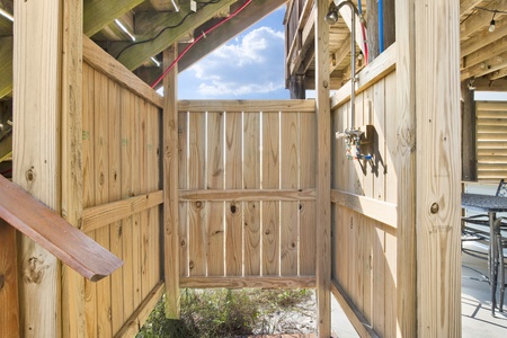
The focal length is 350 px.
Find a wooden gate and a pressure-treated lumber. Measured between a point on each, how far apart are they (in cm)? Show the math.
Wooden gate: at (248, 193), depth ~ 311.0 cm
Pressure-treated lumber: at (171, 187), depth ~ 301.7 cm
Gap in the image plane ~ 67.1 cm
Depth gap = 311.0 - 301.7 = 9.3 cm
Straight-line distance = sqrt(gap in the image plane**2 + depth gap**2) = sqrt(67.1**2 + 9.3**2) = 67.7 cm
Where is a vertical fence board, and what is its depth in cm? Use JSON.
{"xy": [251, 185], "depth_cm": 314.5}
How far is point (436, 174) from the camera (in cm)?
162.8
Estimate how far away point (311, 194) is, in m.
3.097
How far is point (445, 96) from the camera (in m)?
1.626
